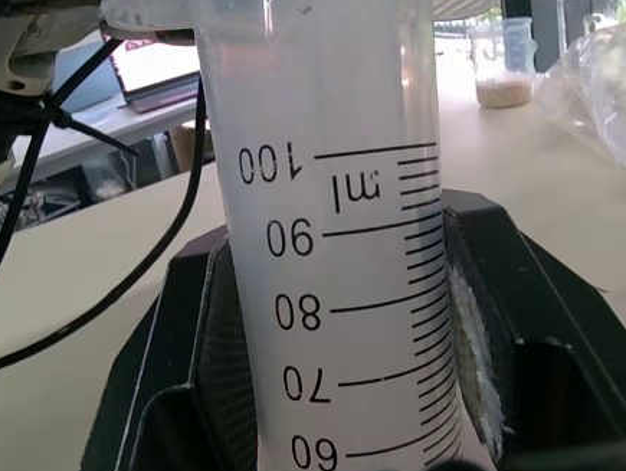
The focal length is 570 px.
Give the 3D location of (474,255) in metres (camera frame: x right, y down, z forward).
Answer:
(0.020, 0.002, 0.071)

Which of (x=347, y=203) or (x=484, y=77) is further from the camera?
(x=484, y=77)

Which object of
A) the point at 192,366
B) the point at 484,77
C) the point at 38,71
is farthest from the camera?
the point at 484,77

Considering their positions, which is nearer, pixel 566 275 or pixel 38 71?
pixel 566 275

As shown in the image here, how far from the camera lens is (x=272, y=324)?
7.8cm

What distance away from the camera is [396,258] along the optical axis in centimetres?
7.5

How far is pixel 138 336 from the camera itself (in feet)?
0.223

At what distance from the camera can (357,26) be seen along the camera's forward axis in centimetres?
7.0

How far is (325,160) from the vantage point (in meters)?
0.071

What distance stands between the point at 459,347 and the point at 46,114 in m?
0.220

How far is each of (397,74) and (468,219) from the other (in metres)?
0.021

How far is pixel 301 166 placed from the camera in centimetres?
7.1

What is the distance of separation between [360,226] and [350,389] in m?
0.022

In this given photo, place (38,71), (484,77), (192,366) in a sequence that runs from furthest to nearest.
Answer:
(484,77) > (38,71) > (192,366)

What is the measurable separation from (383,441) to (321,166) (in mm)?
39

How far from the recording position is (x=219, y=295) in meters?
0.075

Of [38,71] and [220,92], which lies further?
[38,71]

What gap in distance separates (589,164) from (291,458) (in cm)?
48.7

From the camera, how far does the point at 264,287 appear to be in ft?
0.252

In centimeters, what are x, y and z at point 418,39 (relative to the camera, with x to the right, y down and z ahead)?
(1.4, -2.6, 7.4)

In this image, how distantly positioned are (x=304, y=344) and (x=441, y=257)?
0.022 metres

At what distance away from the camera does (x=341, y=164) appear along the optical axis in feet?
0.234

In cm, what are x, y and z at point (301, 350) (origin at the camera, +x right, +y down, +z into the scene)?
(-0.2, 1.5, 7.7)
